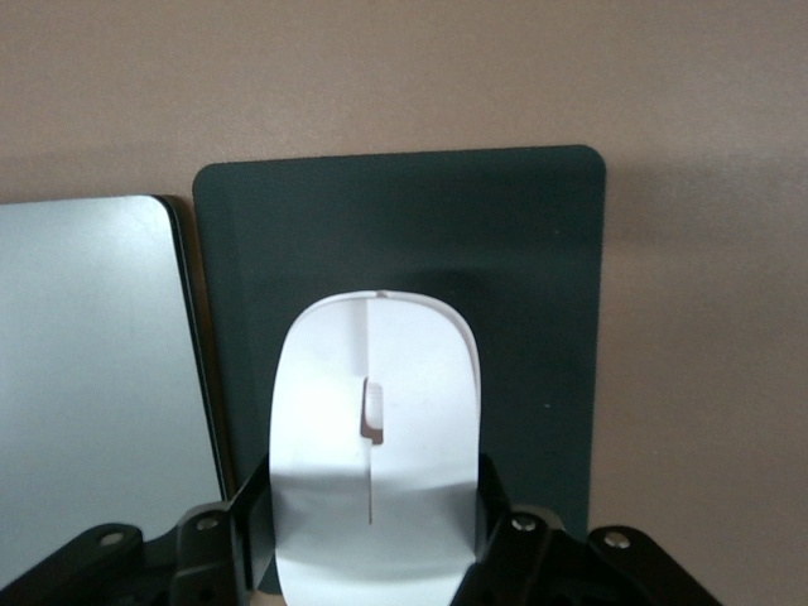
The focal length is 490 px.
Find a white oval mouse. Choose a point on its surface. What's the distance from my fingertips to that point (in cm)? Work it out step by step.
Where the fingertips would meet: pixel (377, 493), depth ≈ 16.4 cm
White oval mouse: pixel (374, 426), depth ≈ 13.1 cm
Forward = object depth − fingertip depth = 13.1 − 16.4 = -3.3 cm
Right of the fingertips ≈ 0.1 cm
Down from the fingertips ≈ -3.1 cm
Distance = √(forward² + right² + down²) = √((-3.3)² + 0.1² + (-3.1)²) = 4.5 cm
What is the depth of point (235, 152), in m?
0.193
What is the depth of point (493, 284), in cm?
20.0
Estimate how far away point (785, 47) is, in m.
0.176
